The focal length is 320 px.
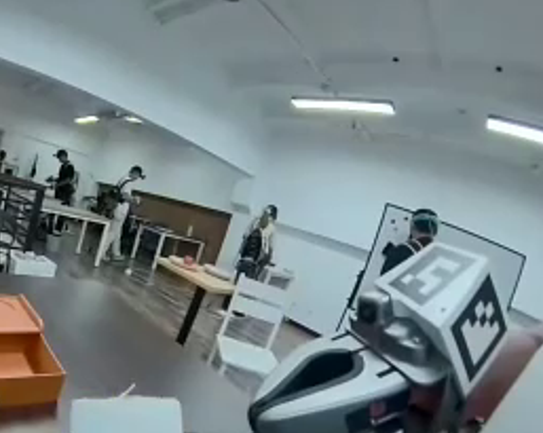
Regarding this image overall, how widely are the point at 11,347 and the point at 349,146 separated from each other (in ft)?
17.15

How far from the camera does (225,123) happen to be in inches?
199.36

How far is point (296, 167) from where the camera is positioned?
5.53 metres

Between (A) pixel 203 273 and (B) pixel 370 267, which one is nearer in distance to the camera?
(A) pixel 203 273

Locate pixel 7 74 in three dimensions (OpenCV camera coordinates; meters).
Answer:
(-4.133, -2.764, 4.157)

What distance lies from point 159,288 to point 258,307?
2581 millimetres

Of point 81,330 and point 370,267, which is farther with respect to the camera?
point 370,267

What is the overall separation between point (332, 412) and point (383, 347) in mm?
69

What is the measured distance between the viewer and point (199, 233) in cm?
588.7

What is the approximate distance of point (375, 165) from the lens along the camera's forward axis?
5.00 metres

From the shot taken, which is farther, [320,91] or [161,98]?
[320,91]

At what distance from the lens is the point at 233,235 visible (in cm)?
579.8

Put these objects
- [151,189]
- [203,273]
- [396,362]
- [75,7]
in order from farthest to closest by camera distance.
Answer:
[151,189], [75,7], [203,273], [396,362]

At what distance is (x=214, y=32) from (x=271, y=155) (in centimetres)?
233.9

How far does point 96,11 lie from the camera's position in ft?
10.21

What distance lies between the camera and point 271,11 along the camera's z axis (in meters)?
2.94

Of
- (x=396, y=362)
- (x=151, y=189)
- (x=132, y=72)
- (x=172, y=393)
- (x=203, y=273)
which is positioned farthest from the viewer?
(x=151, y=189)

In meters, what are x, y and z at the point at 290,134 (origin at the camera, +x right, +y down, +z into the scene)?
(0.342, -1.349, 5.679)

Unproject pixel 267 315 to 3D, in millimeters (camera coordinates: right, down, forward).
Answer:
(-4, 677, 2242)

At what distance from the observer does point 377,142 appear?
5.04 m

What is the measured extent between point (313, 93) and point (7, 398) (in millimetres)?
4949

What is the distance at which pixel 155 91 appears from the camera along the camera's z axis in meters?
3.94

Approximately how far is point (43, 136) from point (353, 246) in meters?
5.47
